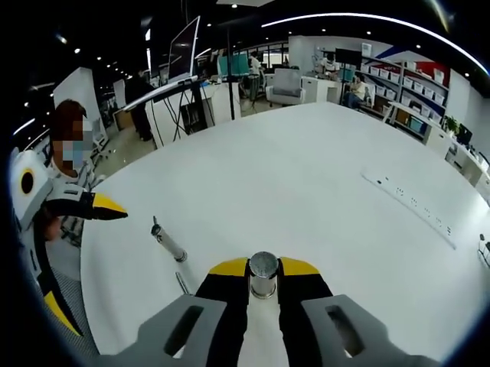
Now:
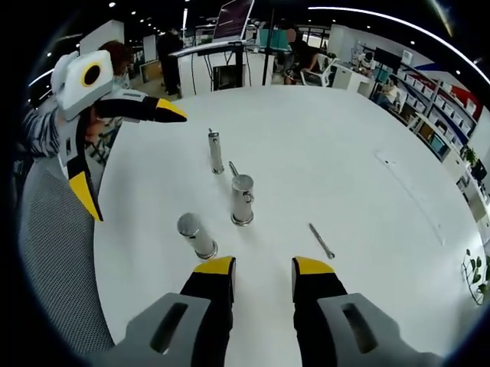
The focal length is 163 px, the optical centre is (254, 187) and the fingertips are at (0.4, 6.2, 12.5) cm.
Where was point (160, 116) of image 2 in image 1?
[101, 213]
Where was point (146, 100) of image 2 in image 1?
[83, 198]
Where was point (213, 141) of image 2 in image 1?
[159, 238]
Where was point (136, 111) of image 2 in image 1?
[78, 210]
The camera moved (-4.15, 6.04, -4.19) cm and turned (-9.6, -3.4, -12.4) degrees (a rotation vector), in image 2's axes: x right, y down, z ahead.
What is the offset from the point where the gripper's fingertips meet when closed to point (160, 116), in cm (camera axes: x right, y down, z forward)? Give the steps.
In image 1: (101, 213)
Lens distortion: too large to triangulate
Estimated depth ≈ 17.5 cm
Right of the camera ≈ -12.6 cm
Down from the camera ≈ -9.5 cm
From the fingertips = (right, down, depth) − fingertips = (-12.6, -9.5, 17.5) − (0.4, 6.2, 12.5) = (-13.0, -15.7, 5.0) cm
Would the fingertips close on that exact spot? no
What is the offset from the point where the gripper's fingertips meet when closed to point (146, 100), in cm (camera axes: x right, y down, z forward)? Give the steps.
In image 1: (83, 198)
Lens distortion: too large to triangulate
Estimated depth ≈ 15.7 cm
Right of the camera ≈ -14.5 cm
Down from the camera ≈ -11.6 cm
From the fingertips = (right, down, depth) − fingertips = (-14.5, -11.6, 15.7) − (0.4, 6.2, 12.5) = (-14.9, -17.8, 3.2) cm
Would the fingertips close on that exact spot? no
